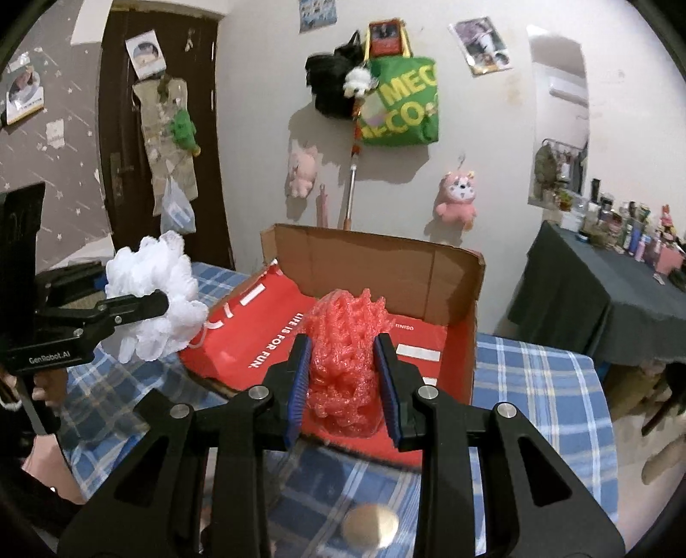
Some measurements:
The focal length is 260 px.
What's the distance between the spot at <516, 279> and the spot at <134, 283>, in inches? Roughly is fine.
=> 55in
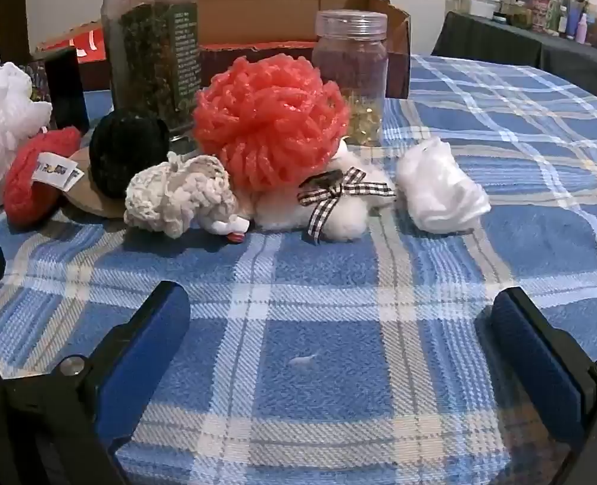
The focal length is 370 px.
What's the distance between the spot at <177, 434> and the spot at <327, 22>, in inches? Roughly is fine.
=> 7in
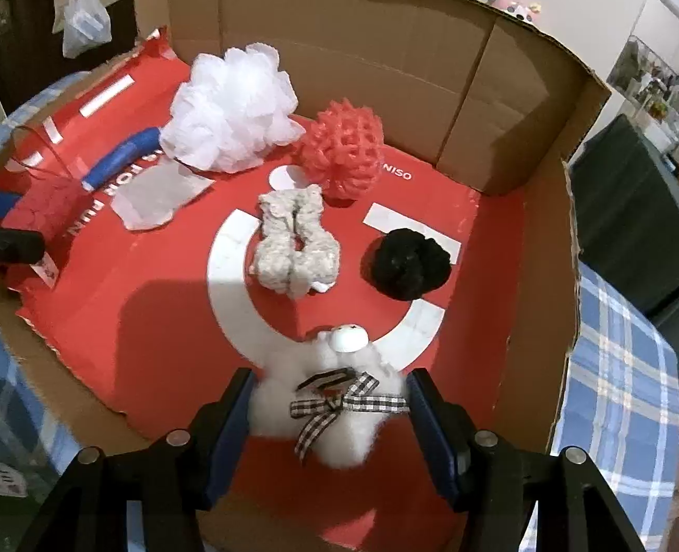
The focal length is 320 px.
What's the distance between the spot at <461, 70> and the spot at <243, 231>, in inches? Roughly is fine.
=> 7in
